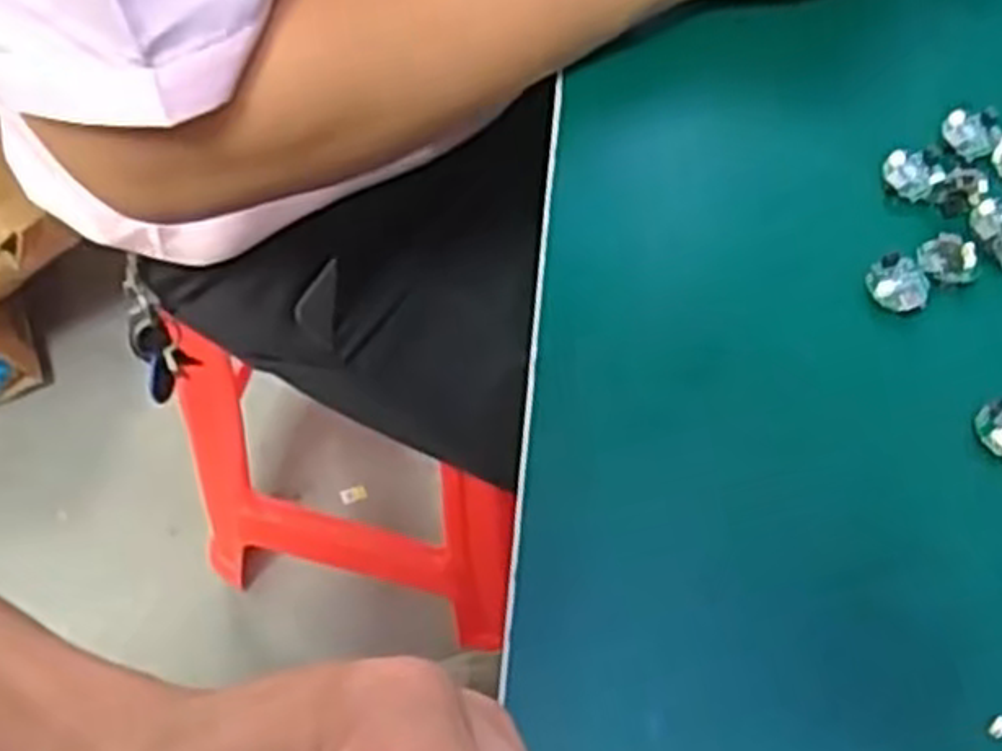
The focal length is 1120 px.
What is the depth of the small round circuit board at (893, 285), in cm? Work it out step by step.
Edges: (864, 283), (930, 283)
Actual size ≈ 2.6 cm
Size in pixels = 930 − 864 = 66 px
Distance = focal length × actual size ÷ size in pixels = 1120 × 2.6 ÷ 66 = 44.1 cm
